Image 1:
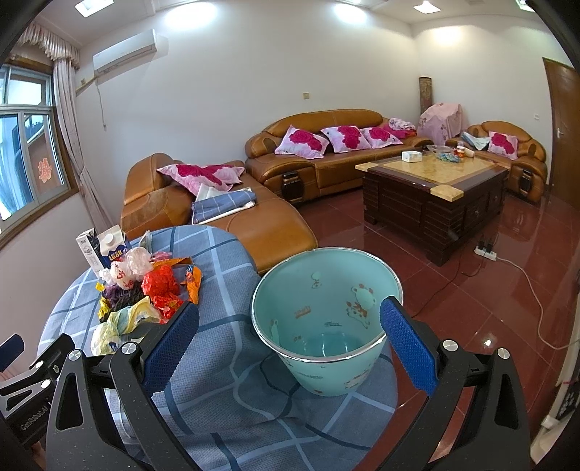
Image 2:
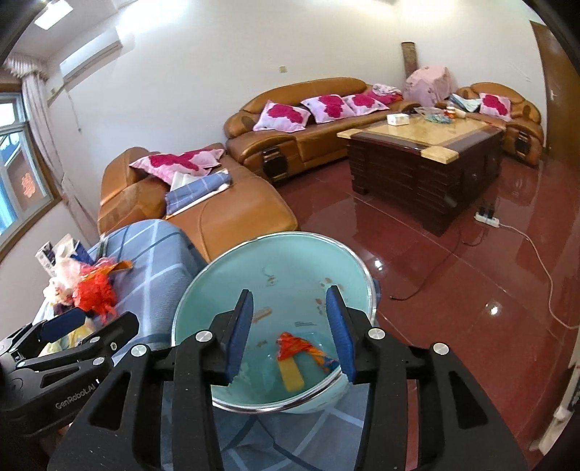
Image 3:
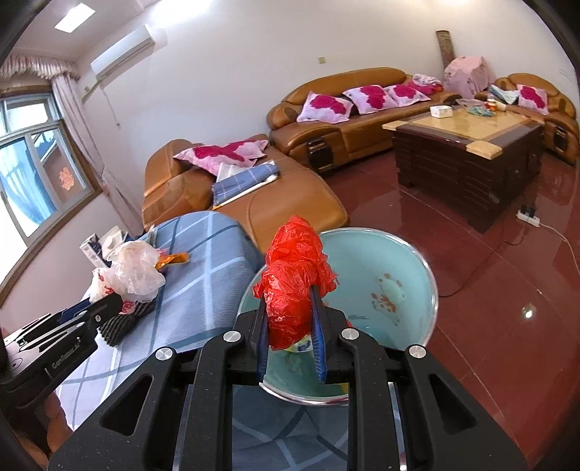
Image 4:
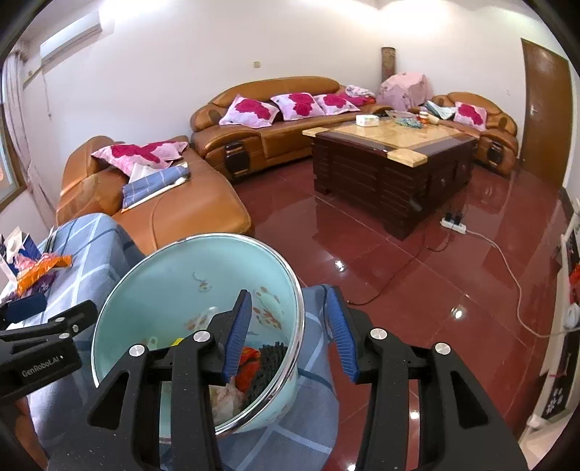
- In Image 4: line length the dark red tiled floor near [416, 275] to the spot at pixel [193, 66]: 2.8 m
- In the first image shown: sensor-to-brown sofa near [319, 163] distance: 2.0 m
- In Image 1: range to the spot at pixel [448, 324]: 0.8 m
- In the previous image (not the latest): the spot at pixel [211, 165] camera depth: 1.4 m
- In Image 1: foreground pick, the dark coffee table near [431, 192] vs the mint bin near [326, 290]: the mint bin
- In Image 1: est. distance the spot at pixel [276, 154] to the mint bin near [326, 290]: 2.0 m
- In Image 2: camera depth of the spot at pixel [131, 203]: 1.0 m
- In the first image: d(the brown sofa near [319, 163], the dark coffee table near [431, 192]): 1.2 m
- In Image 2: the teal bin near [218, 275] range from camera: 0.3 m
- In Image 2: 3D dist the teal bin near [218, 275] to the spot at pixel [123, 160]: 1.5 m
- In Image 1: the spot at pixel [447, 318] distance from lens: 0.8 m
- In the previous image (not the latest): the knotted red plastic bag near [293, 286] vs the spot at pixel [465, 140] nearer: the knotted red plastic bag near [293, 286]
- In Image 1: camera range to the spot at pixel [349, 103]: 2.8 m
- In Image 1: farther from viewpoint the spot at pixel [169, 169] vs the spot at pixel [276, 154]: the spot at pixel [276, 154]
